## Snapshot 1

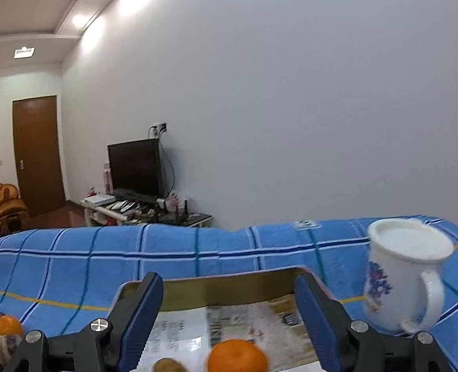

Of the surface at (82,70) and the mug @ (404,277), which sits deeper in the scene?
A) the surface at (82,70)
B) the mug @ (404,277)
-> A
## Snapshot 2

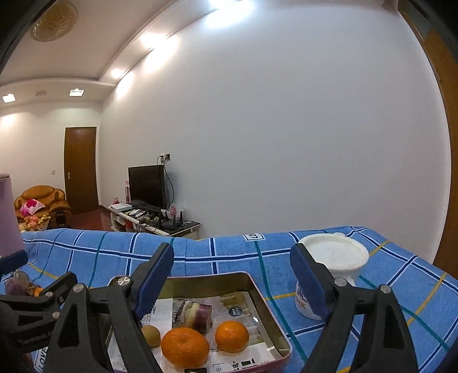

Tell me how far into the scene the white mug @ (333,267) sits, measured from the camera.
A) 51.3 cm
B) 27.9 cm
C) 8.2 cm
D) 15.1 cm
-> D
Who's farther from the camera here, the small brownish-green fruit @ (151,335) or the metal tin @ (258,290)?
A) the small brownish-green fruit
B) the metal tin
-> B
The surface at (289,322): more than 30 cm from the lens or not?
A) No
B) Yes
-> A
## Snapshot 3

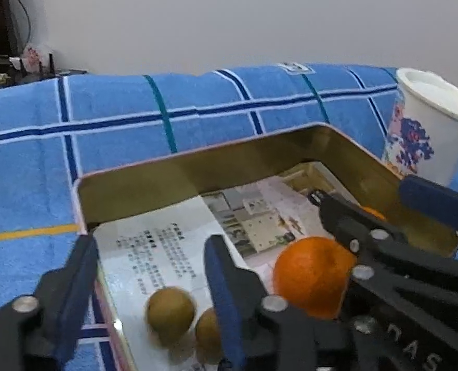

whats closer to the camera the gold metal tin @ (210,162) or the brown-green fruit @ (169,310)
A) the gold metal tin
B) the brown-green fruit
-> B
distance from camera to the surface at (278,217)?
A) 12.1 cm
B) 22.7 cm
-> B
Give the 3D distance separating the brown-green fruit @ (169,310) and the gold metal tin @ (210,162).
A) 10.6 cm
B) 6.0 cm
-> A
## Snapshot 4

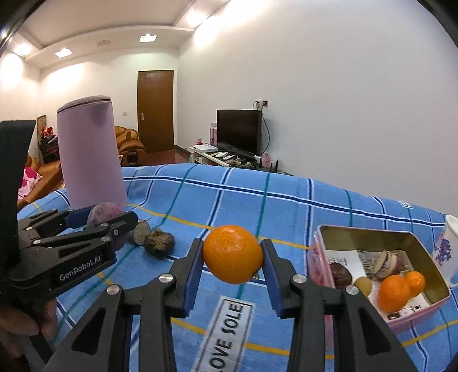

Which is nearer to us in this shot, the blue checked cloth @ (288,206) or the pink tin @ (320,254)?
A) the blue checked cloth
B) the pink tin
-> B
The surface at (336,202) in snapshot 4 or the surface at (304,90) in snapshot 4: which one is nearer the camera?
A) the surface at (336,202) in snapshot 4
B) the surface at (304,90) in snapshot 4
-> A
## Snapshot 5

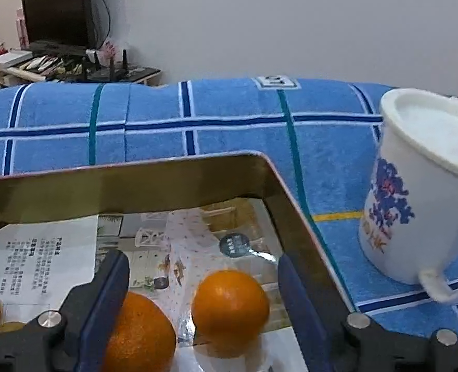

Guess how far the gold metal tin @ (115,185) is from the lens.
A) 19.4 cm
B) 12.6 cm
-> A
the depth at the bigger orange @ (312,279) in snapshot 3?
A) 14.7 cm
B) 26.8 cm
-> A
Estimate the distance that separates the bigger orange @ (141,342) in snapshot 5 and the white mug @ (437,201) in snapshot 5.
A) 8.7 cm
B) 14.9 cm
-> B
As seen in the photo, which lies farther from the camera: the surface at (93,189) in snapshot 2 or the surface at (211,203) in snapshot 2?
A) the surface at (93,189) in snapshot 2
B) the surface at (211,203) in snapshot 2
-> A
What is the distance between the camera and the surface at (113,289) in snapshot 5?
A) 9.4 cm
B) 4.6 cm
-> A
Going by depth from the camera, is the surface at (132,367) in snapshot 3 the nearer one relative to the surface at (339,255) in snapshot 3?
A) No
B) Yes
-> B
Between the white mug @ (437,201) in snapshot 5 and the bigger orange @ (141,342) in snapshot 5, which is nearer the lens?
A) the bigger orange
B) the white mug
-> A
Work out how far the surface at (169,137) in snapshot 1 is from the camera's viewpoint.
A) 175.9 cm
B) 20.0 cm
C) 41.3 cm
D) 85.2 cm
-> A
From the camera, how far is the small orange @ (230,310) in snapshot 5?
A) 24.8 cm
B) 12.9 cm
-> B
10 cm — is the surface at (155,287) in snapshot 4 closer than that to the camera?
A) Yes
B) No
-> A
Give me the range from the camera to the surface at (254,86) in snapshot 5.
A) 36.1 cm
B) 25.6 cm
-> B
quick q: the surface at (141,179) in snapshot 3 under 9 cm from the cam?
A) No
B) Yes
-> A
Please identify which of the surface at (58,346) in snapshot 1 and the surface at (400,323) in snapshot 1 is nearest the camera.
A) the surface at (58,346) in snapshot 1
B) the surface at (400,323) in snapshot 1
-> A
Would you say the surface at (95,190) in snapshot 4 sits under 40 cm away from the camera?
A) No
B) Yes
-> B
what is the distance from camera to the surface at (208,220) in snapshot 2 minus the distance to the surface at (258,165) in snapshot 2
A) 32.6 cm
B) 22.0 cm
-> A
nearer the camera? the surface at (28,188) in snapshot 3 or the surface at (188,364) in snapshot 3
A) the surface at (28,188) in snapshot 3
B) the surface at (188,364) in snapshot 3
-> B
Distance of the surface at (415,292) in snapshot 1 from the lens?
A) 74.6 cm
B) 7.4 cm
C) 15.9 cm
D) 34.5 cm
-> C
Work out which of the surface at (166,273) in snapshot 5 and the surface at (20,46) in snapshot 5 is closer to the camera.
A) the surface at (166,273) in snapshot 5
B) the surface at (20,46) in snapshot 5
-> A
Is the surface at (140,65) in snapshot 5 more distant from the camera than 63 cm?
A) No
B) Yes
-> B
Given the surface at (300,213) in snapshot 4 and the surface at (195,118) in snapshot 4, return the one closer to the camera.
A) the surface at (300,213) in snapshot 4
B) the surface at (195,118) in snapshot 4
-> A
